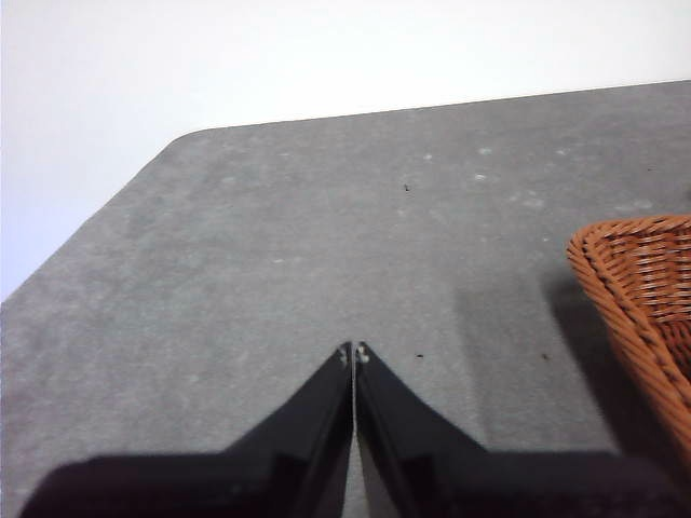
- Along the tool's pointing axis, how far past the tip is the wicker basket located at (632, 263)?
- 0.156 m from the fingertips.
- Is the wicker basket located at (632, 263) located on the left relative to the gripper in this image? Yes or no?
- No
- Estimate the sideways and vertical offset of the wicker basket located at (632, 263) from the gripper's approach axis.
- You'd move 0.164 m to the right and 0.032 m down.
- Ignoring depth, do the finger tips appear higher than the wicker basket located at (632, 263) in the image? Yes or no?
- No.
